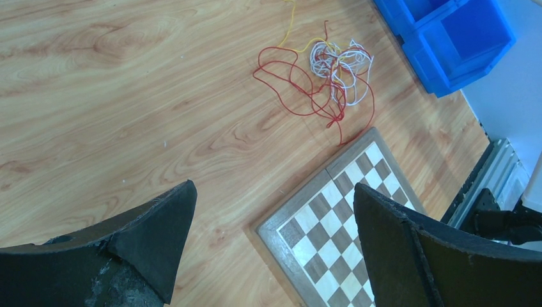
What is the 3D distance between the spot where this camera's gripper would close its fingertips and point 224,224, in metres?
0.233

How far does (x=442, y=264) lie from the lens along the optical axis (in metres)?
0.071

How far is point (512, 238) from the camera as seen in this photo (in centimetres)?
53.2

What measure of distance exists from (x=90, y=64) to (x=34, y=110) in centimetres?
7.9

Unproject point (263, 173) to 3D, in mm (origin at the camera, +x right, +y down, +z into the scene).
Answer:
(-18, 24, 402)

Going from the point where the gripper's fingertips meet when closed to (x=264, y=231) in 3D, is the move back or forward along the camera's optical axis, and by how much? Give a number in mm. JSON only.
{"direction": "forward", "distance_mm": 209}

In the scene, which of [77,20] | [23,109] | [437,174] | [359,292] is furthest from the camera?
[437,174]

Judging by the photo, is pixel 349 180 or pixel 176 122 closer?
pixel 176 122

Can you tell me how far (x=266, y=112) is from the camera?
1.389 ft

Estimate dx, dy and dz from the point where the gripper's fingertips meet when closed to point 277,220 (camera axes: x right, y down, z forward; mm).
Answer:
(3, 68, 221)

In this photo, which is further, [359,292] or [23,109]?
[359,292]

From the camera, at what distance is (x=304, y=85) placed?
467 millimetres

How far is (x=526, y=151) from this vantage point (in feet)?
2.452

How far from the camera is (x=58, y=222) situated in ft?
0.929

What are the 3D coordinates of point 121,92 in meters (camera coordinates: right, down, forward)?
(-0.188, -0.078, 0.335)

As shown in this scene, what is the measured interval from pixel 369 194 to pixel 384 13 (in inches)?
23.66

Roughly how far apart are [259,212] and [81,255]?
332 millimetres

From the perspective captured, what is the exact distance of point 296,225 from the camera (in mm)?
381

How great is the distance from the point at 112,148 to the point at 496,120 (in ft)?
2.999

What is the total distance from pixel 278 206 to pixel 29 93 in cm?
31.4

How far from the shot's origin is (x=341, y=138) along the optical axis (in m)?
0.448

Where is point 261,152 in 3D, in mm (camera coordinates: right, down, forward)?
(-22, -5, 406)

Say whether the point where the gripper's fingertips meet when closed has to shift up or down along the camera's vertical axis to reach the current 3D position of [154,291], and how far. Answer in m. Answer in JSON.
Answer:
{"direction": "down", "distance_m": 0.031}

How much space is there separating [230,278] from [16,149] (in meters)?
0.273

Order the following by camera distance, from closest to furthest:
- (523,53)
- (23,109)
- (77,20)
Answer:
(23,109), (77,20), (523,53)

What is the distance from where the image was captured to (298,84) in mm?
462
